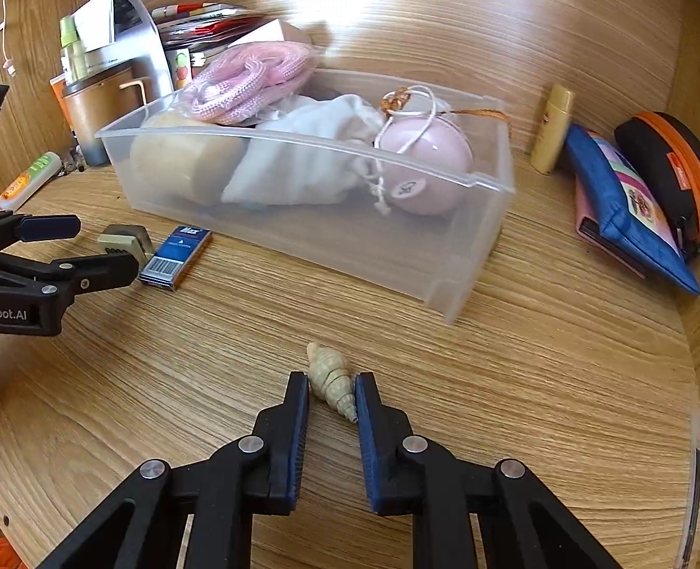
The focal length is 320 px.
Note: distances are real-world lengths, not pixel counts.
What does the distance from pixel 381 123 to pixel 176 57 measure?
269mm

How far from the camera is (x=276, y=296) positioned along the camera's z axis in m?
0.159

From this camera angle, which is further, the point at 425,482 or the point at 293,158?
the point at 293,158

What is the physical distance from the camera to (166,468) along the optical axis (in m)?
0.059

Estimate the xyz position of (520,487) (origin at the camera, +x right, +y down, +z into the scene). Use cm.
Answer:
(4.1, 4.6, 5.6)

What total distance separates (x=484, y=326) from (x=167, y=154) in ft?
0.645

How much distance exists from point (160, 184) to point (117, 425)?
5.80 inches

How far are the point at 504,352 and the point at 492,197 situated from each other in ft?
0.267

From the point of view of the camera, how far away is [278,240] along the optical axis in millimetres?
172

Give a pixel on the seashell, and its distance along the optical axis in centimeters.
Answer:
(329, 380), 12.0 centimeters

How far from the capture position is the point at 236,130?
124 millimetres

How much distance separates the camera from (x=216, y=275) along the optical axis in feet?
0.546

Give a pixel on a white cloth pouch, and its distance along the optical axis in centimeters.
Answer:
(307, 160), 12.3 centimeters

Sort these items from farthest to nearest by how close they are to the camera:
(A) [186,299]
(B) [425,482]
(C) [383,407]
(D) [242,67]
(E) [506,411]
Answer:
(D) [242,67] → (A) [186,299] → (E) [506,411] → (C) [383,407] → (B) [425,482]

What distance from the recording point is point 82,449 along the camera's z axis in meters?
0.092

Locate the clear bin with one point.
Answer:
(468, 265)

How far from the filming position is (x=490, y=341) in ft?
0.482

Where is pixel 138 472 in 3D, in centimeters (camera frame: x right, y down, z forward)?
(-5.0, 4.4, 5.4)

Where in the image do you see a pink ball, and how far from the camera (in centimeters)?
[425,164], 10.5 centimeters

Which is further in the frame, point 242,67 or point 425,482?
point 242,67

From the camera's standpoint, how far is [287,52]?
0.687ft
